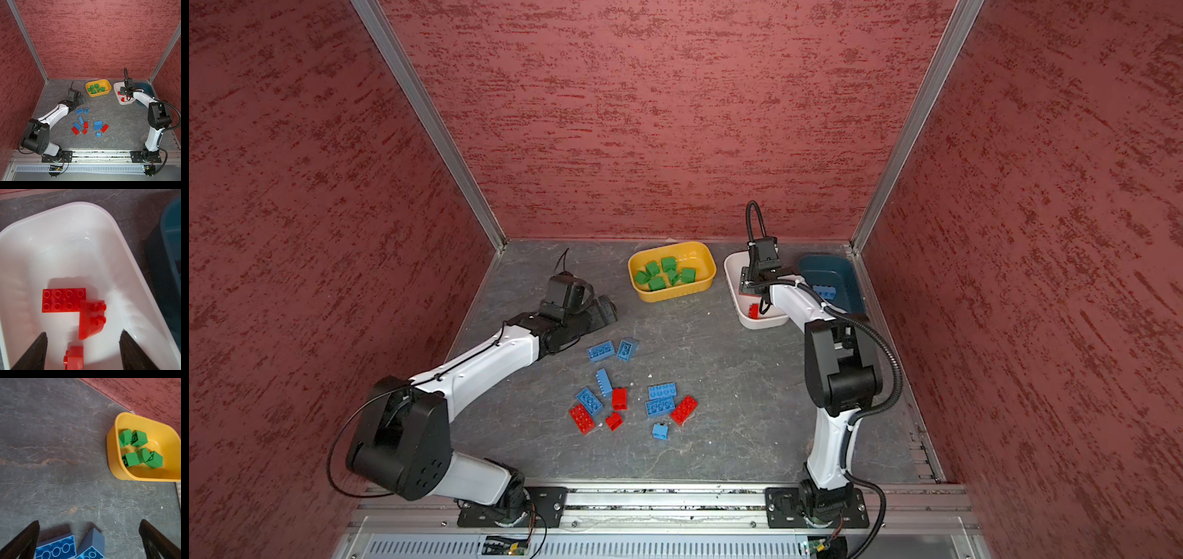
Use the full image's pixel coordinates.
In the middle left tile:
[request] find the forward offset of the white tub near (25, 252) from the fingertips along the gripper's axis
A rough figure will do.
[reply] ~0.11 m
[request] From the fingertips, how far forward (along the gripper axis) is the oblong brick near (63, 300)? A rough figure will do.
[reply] ~0.07 m
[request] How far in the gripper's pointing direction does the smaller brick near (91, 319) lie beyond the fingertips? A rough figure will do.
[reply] ~0.04 m
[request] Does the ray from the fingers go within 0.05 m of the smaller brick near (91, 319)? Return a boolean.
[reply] true
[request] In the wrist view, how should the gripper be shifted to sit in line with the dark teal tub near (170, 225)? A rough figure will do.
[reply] right by 0.15 m; up by 0.07 m
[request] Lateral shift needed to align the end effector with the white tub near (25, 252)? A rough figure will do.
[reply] left by 0.08 m
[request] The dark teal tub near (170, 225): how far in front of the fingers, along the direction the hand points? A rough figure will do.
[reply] ~0.15 m
